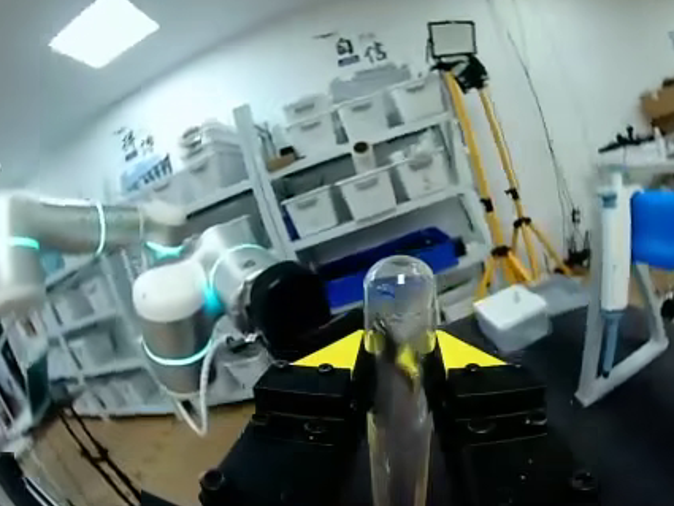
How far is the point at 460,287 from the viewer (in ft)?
6.843

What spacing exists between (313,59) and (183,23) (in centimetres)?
104.2

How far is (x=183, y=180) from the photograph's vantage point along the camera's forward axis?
1.917m

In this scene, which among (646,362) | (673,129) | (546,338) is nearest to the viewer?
(646,362)

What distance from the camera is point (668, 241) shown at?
177 millimetres

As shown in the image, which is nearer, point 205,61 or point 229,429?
point 229,429

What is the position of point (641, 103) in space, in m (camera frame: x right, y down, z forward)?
(2.766, -1.328, 1.888)

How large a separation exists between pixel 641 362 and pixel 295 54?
2.597m

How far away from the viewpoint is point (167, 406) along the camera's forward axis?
2254 millimetres

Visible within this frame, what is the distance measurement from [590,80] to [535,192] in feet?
3.974

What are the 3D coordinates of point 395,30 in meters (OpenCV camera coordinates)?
(0.375, -1.645, 2.071)

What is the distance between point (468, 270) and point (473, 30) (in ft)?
5.146

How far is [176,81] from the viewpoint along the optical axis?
7.523 feet

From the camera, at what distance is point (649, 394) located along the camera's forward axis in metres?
0.249

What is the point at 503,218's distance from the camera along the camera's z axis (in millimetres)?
2189

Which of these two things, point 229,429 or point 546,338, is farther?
point 229,429

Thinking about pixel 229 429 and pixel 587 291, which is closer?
pixel 587 291

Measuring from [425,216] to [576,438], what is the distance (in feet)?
7.037

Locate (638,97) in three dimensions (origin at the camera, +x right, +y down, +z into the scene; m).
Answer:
(2.737, -1.392, 1.889)

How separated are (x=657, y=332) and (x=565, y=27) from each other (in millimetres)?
2984

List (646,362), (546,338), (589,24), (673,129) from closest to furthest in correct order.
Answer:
(646,362) < (546,338) < (673,129) < (589,24)

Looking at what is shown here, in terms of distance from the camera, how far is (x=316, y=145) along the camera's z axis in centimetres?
185.7

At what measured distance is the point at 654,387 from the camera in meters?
0.251
